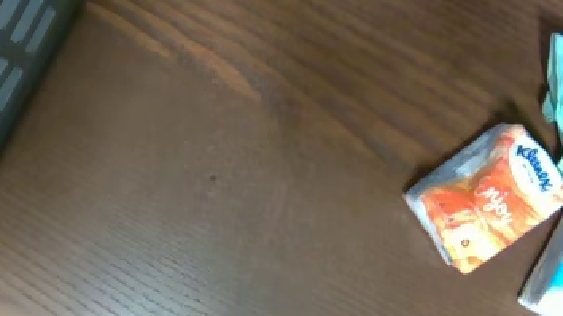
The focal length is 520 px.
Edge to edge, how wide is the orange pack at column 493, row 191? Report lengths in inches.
It's about 2.9 inches across.
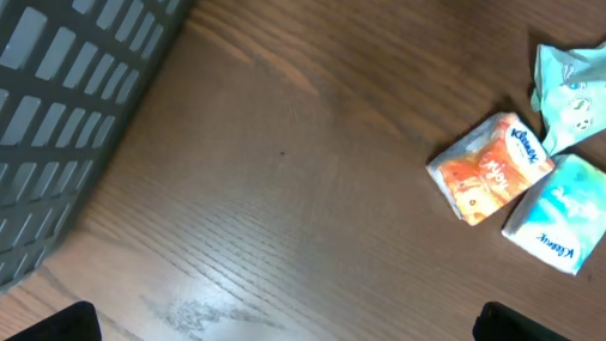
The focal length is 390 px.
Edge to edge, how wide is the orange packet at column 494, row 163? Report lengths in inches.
It's about 2.9 inches across.
